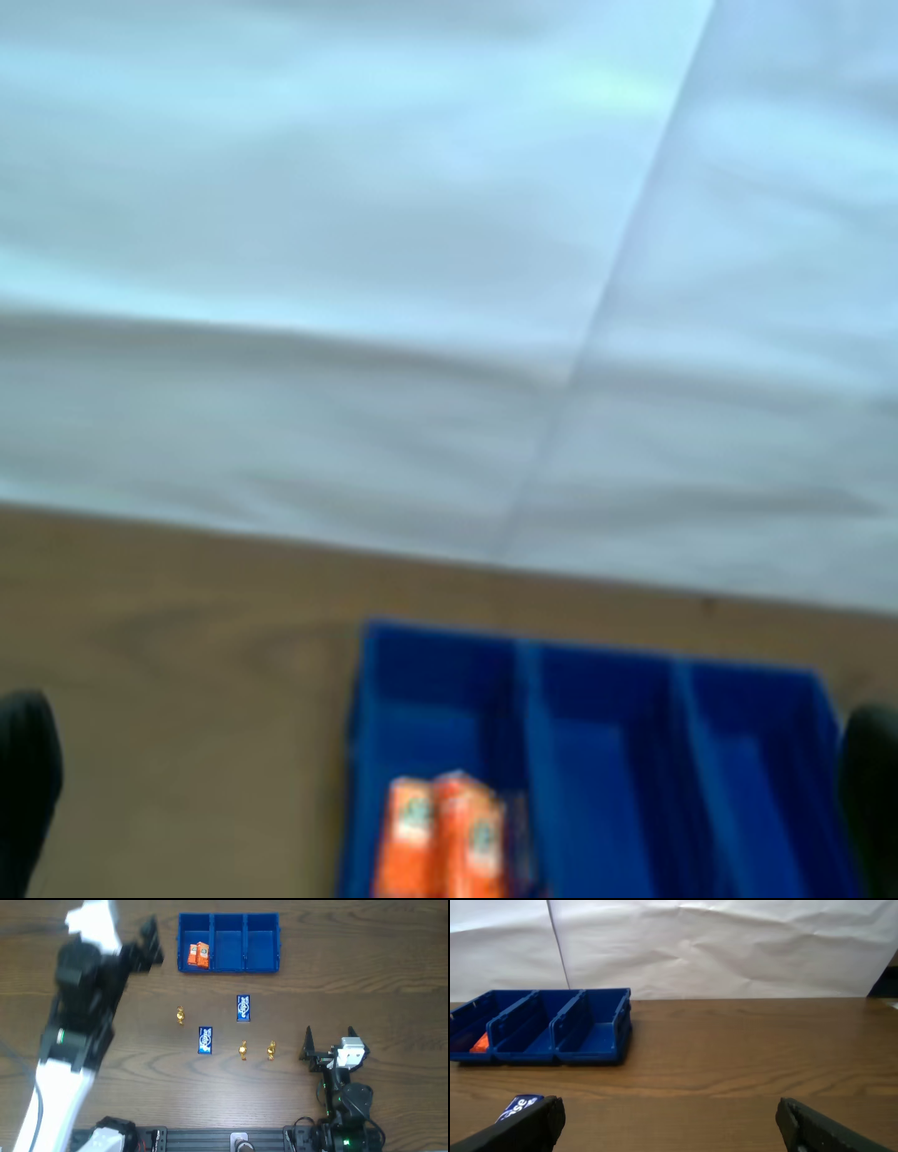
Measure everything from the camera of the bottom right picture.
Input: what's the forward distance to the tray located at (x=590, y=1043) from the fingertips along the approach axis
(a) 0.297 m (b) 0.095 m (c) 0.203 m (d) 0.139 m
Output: a
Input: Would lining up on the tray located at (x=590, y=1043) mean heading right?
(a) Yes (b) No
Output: b
